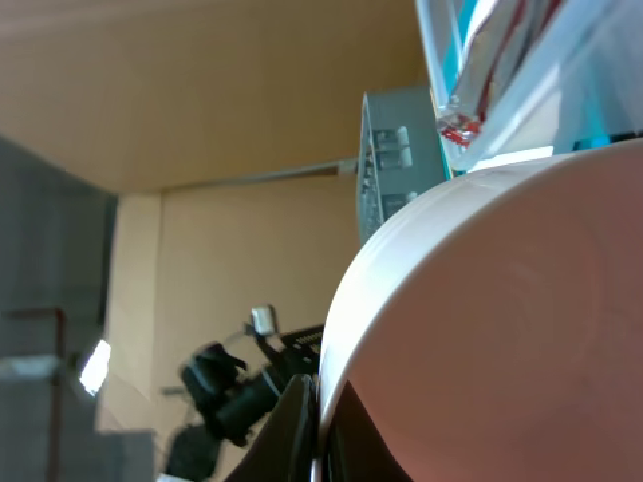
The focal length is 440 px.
Comparing pixel [160, 142] with pixel [188, 72], the object at greater depth is pixel [160, 142].
Comparing pixel [152, 342] with pixel [512, 352], the object at greater depth is pixel [152, 342].
Comparing pixel [237, 387] with pixel [539, 346], the object at greater depth is pixel [237, 387].
The camera sees pixel [101, 243] at a depth of 2.864 meters.
